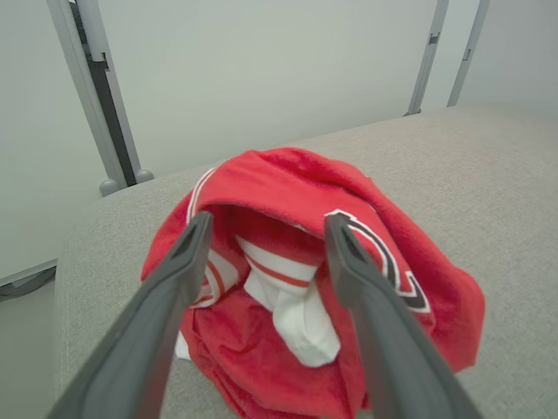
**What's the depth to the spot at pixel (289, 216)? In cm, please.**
12.3 cm

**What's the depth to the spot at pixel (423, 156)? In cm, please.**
46.5 cm

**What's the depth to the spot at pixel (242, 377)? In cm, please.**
16.1 cm

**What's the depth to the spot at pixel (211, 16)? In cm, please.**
58.3 cm

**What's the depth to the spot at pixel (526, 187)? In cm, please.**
40.0 cm

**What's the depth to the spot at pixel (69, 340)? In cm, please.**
23.5 cm

